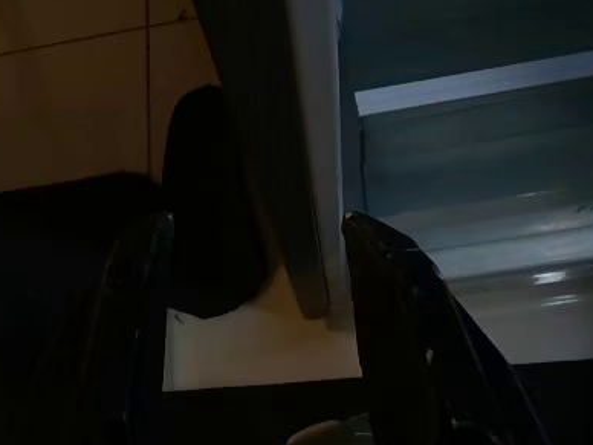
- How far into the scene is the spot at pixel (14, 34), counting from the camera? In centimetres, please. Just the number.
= 73.8
